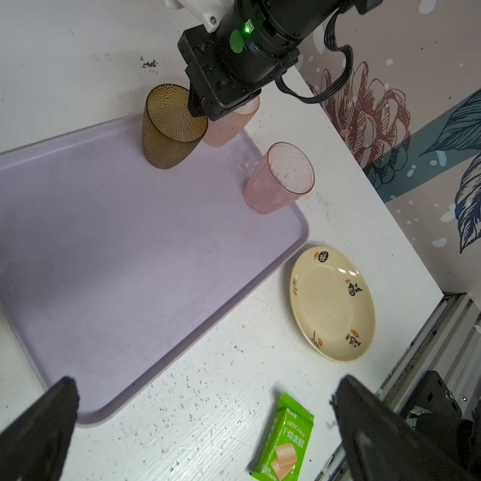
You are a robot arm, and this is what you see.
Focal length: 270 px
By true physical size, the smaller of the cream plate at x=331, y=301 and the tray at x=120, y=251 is the cream plate.
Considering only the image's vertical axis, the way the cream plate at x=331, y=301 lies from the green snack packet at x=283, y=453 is up.
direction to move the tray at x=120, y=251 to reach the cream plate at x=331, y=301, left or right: right
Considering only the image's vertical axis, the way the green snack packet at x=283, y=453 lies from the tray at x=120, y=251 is down.
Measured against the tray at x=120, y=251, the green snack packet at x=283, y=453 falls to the right in the image.
